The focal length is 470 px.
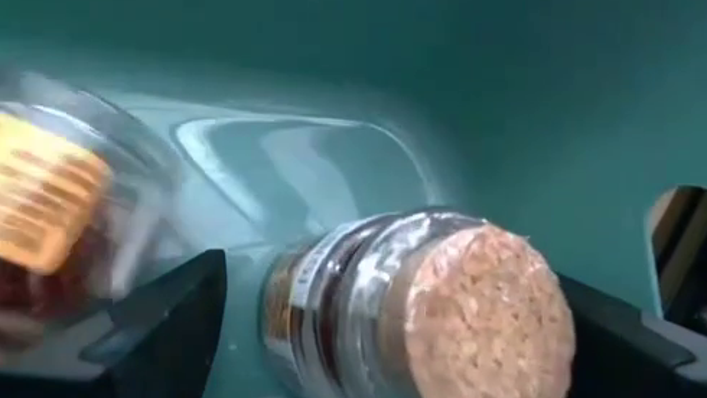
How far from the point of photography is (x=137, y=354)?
6.3 cm

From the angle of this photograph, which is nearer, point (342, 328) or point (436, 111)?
point (342, 328)

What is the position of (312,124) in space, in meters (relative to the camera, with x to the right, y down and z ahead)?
(-0.012, -0.021, 0.133)

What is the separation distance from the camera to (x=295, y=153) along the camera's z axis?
0.427ft

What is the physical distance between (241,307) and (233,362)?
0.013 metres

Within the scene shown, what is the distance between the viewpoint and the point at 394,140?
14.2 cm

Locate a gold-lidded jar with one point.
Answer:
[3,204]

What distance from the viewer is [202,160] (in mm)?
121

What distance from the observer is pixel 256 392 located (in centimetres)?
11.7

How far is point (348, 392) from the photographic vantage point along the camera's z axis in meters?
0.079

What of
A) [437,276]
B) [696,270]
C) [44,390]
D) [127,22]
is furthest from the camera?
[696,270]

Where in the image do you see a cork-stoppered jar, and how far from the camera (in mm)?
[437, 319], 66 mm

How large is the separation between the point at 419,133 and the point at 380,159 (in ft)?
0.047

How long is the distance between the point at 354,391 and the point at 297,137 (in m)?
0.074

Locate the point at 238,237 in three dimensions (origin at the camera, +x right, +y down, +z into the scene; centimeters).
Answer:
(-3.0, 1.0, 12.1)

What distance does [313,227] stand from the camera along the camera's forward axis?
0.128m

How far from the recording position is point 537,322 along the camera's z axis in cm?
7.1

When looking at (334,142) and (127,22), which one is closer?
(127,22)

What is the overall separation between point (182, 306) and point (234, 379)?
0.155ft
